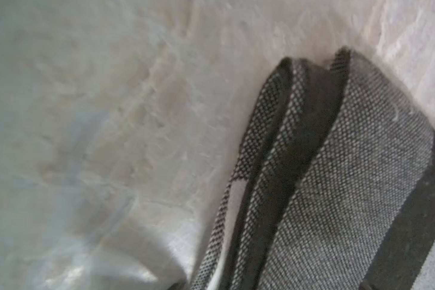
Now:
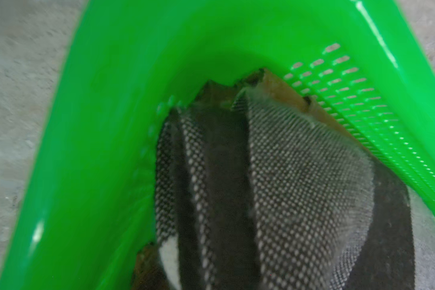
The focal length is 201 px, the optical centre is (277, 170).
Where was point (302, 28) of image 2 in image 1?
out of view
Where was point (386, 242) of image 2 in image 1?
moved
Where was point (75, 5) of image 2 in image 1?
out of view
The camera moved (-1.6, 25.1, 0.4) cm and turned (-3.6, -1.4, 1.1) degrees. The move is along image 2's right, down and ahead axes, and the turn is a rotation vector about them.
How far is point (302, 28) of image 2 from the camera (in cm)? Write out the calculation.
In image 1: out of view, so can't triangulate
Depth ≈ 7.4 cm
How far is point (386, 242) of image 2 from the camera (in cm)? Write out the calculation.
In image 1: it moved, so can't triangulate
Depth ≈ 11.5 cm
